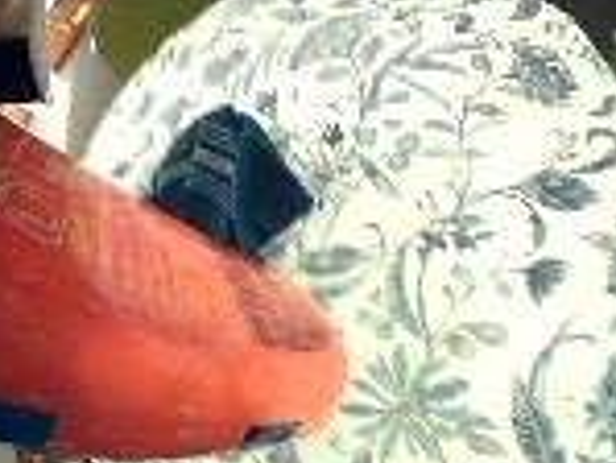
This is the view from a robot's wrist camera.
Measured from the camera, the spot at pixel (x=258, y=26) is 431 millimetres away.
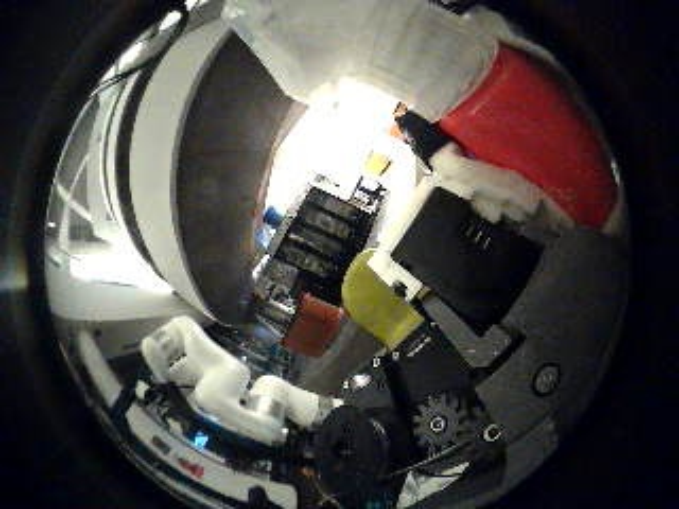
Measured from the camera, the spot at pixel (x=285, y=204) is 3770 millimetres away.
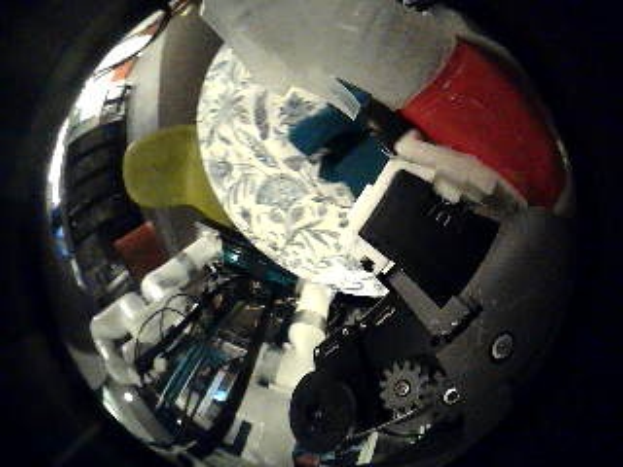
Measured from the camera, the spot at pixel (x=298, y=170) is 286 millimetres away.
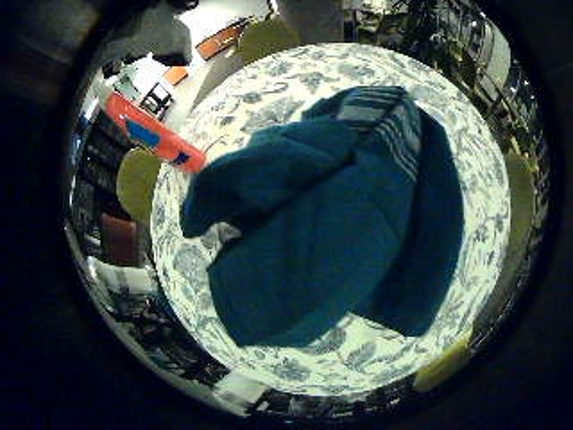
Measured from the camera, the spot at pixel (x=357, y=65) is 253 millimetres away.
